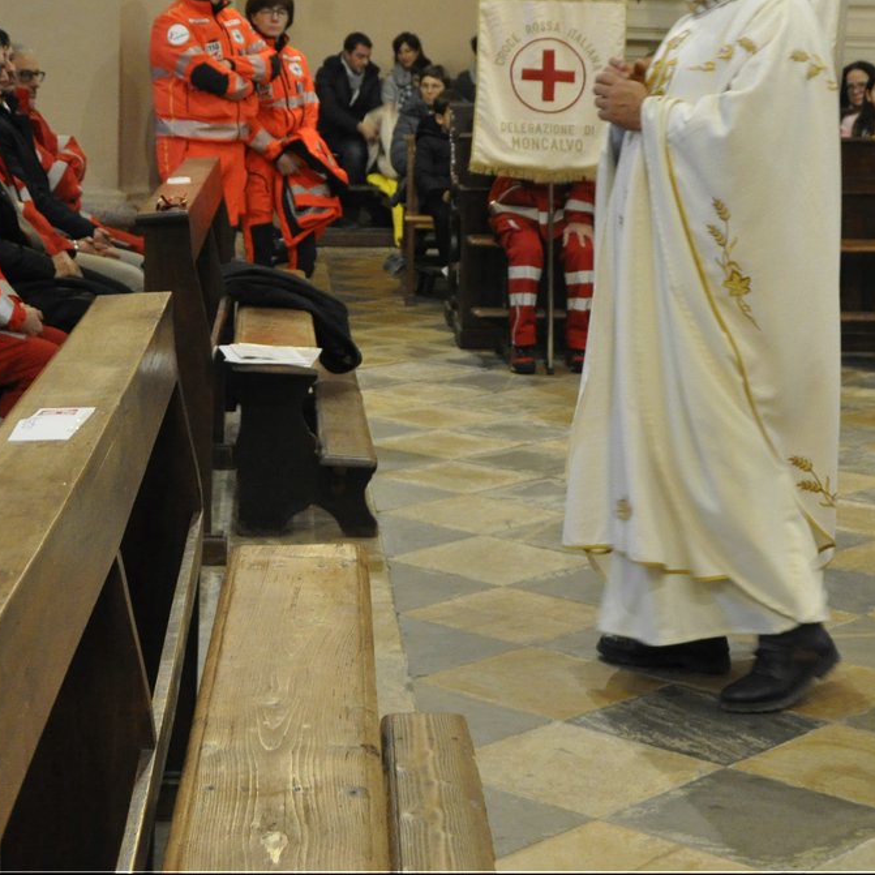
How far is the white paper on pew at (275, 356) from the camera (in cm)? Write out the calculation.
Opposite edges: (219, 353), (318, 358)
Physical size ≈ 29.0 cm
Size in pixels = √((318 - 219)² + (358 - 353)²) = 99 px
Focal length ≈ 1710 px
Distance = focal length × physical size / size in pixels = 1710 × 29.0 / 99 = 500.9 cm
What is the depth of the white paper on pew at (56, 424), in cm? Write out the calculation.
Opposite edges: (8, 440), (95, 408)
Physical size ≈ 12.1 cm
Size in pixels = √((95 - 8)² + (440 - 408)²) = 93 px
Distance = focal length × physical size / size in pixels = 1710 × 12.1 / 93 = 222.5 cm
